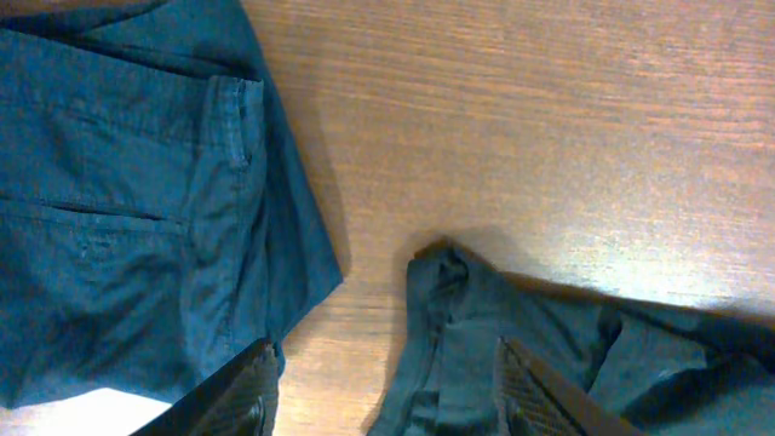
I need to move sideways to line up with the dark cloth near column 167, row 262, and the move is 15.1 centimeters to the left.
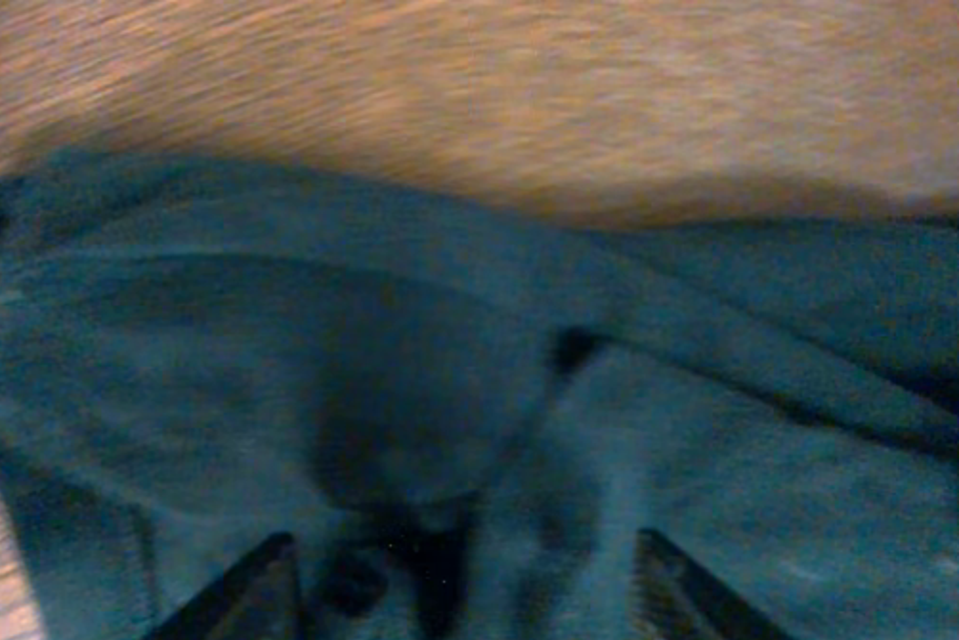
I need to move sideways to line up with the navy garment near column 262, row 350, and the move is 3.2 centimeters to the left.
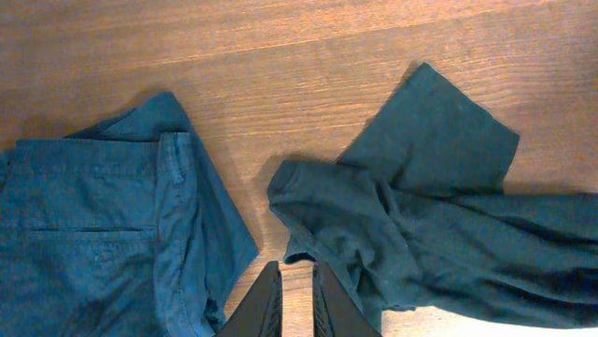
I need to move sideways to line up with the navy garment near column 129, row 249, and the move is 18.2 centimeters to the left.
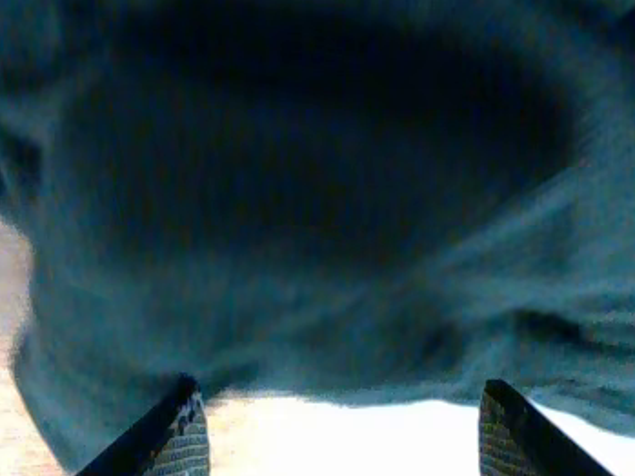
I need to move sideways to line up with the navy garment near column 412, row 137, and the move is 1.2 centimeters to the right.
